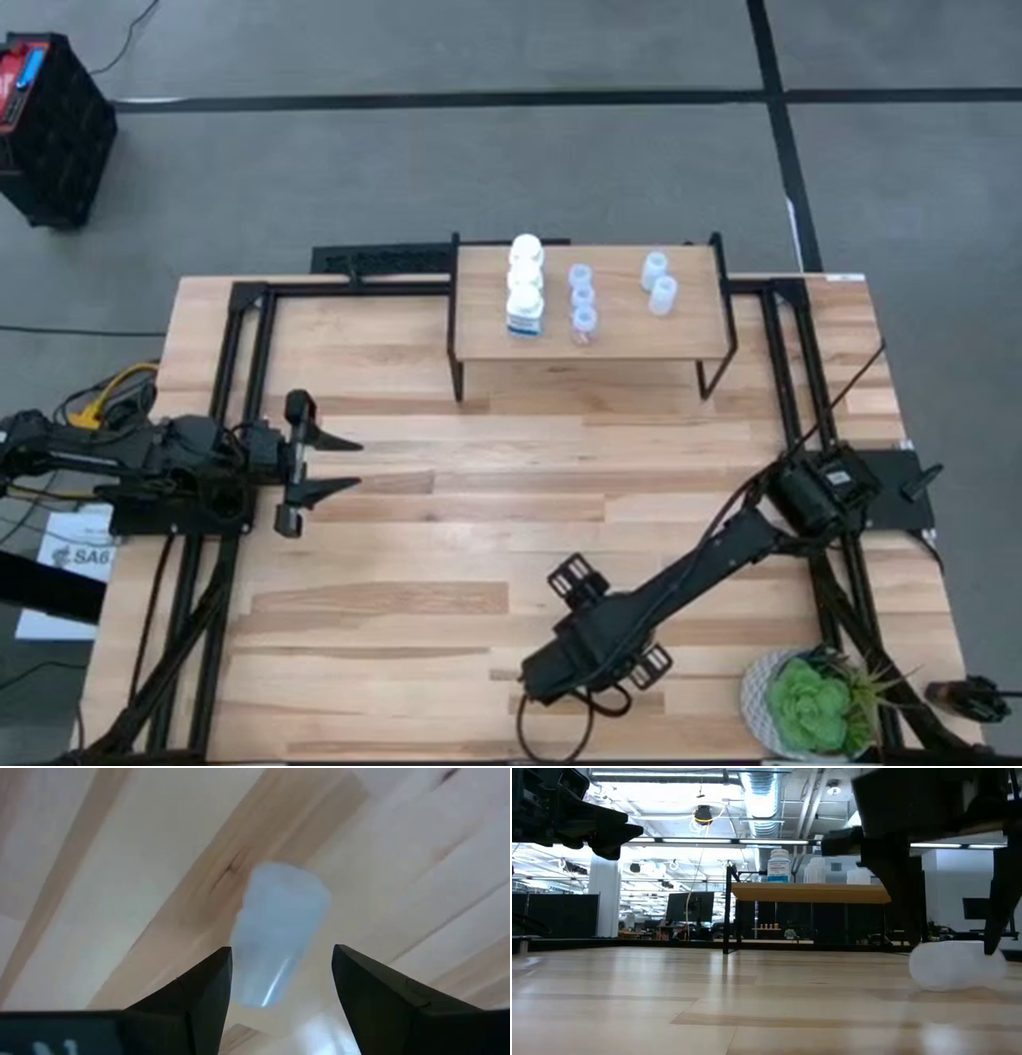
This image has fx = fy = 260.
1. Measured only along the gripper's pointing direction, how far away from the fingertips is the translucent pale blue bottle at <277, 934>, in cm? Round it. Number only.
2
